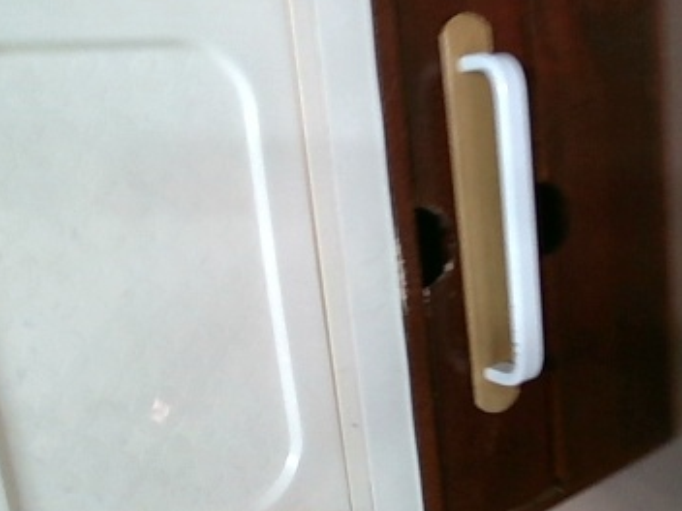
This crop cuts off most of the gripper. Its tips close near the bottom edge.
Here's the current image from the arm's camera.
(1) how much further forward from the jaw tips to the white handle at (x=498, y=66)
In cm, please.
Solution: about 21.3 cm
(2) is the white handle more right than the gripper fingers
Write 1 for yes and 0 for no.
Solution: 1
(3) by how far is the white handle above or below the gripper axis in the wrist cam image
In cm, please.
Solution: up: 10.8 cm
